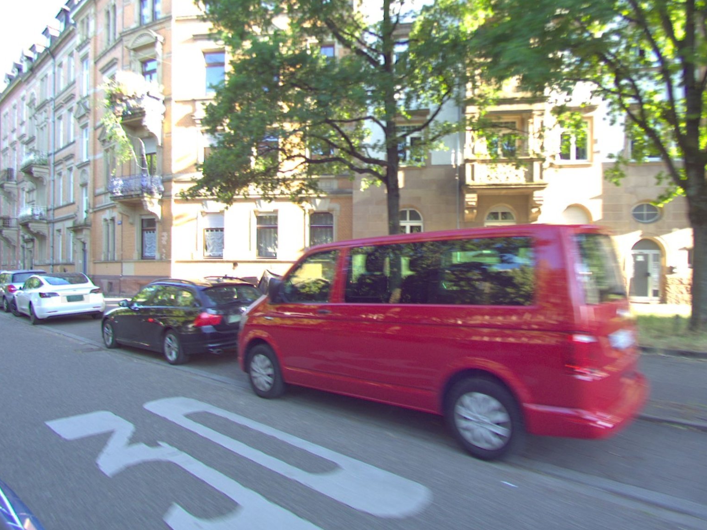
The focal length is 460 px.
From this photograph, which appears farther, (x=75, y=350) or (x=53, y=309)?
(x=53, y=309)

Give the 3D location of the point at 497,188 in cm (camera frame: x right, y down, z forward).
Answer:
(567, -294, 1790)

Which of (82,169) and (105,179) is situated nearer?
(105,179)

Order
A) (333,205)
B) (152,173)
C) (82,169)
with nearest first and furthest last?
(333,205) < (152,173) < (82,169)

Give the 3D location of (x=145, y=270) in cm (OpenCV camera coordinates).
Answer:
(-984, 24, 2221)

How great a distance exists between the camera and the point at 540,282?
345cm

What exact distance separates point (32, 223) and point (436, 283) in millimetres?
35253

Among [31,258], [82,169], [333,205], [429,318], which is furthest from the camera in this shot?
[31,258]

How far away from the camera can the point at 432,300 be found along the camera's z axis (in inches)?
157

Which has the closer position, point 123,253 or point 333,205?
point 333,205

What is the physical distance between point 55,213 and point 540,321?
35130mm

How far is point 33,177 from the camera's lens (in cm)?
3351

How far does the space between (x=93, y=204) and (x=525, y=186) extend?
2270 cm

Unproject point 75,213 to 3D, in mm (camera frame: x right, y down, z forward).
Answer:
(-16473, -2969, 27922)

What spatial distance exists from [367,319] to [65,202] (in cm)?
3166

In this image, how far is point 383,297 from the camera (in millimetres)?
4545

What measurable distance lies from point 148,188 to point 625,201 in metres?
20.4

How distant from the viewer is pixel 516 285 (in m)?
3.62

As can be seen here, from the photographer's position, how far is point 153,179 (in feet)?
70.2

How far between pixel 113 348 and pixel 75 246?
21.2 meters

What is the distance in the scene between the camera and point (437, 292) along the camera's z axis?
13.4 ft

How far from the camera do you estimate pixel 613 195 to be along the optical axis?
60.6ft

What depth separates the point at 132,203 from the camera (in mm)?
22287
